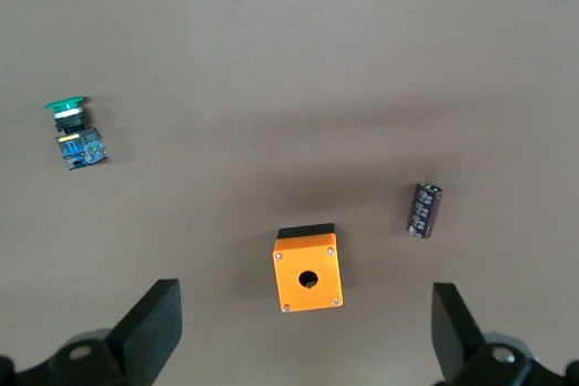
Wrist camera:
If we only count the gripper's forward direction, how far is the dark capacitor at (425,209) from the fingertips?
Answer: Still 34.7 cm.
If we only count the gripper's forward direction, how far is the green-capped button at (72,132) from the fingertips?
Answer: Still 32.3 cm.
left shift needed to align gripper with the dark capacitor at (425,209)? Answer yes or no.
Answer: No.
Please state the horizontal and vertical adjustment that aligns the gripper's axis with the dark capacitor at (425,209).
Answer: Go 11.8 cm to the right and 6.8 cm down.
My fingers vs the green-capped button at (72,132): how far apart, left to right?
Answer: Close to 28.5 cm to the left.
